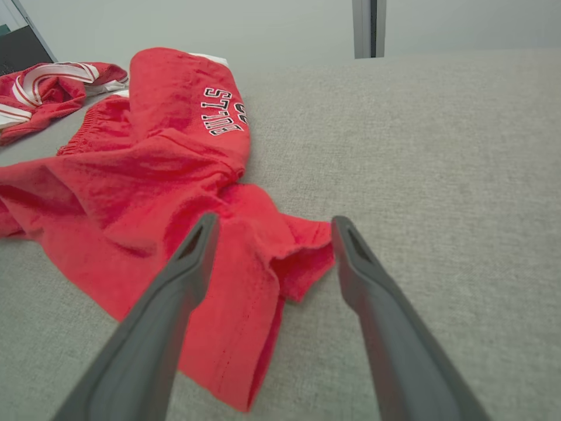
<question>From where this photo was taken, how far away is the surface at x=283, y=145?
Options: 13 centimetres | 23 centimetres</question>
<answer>23 centimetres</answer>
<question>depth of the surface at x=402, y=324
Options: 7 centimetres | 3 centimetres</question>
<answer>7 centimetres</answer>
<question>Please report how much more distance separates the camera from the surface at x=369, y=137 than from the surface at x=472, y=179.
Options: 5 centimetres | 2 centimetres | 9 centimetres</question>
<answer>5 centimetres</answer>
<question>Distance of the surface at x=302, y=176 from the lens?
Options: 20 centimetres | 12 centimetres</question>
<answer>20 centimetres</answer>
